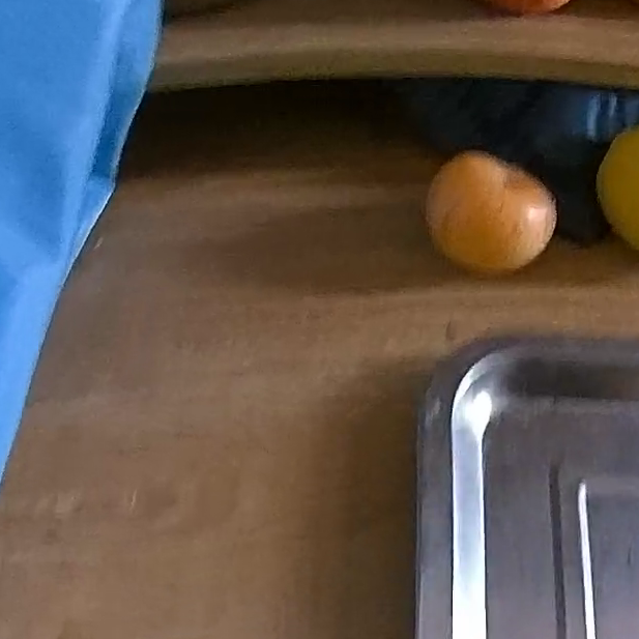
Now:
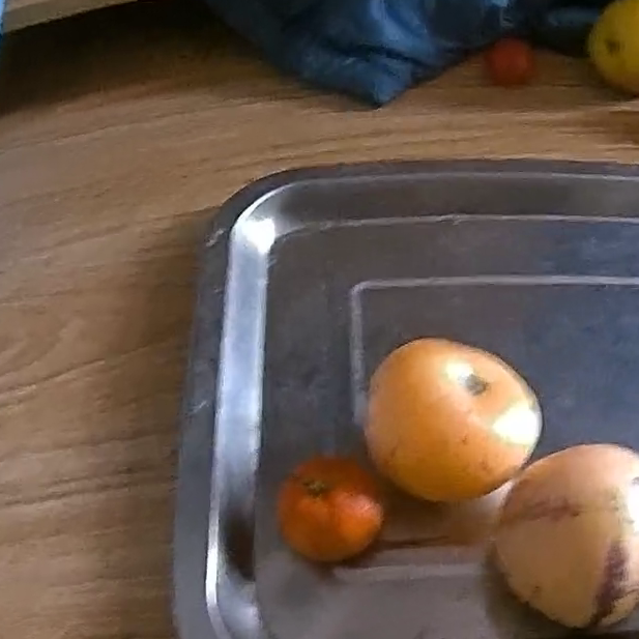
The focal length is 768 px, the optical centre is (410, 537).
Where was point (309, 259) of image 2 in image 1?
[528, 447]
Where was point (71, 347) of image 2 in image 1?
[252, 521]
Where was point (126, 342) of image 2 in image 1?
[321, 525]
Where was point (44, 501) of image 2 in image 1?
out of view
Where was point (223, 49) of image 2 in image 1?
[397, 139]
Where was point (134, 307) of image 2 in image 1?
[326, 479]
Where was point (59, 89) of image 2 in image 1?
[203, 159]
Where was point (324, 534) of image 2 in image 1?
out of view
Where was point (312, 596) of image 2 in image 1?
out of view
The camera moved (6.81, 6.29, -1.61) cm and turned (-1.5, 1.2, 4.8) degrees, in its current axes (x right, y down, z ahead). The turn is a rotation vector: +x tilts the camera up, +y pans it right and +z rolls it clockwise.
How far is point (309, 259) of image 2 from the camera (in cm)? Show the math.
Match in image 1: (528, 447)
Lens distortion: too large to triangulate
Depth by eye: about 26.9 cm
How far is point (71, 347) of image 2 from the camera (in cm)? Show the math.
Match in image 1: (252, 521)
Lens distortion: too large to triangulate
Depth by eye: about 25.5 cm
